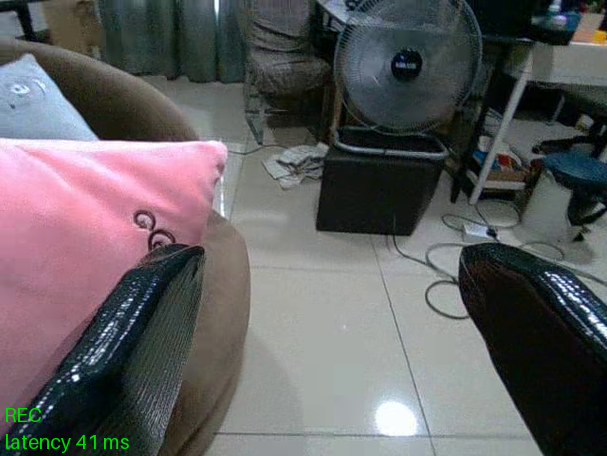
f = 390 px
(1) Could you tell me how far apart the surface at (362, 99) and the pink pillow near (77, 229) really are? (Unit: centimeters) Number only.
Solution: 119.7
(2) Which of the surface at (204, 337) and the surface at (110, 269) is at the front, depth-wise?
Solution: surface at (110, 269)
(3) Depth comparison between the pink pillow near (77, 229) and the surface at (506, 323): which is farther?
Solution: pink pillow near (77, 229)
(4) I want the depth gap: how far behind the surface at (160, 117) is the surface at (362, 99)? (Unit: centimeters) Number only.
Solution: 47.3
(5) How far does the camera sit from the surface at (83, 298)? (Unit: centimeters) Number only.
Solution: 21.3
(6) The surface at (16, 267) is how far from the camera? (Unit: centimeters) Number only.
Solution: 20.1
